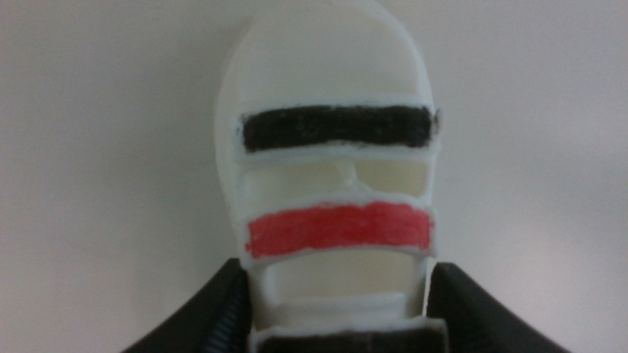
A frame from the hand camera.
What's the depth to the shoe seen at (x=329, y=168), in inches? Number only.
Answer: 3.7
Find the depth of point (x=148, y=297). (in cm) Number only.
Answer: 15.0
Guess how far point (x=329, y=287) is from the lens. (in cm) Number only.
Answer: 9.6
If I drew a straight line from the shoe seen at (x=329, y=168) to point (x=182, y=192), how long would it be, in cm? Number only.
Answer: 6.6
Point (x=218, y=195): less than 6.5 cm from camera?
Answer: no
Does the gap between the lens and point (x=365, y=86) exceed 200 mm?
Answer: no
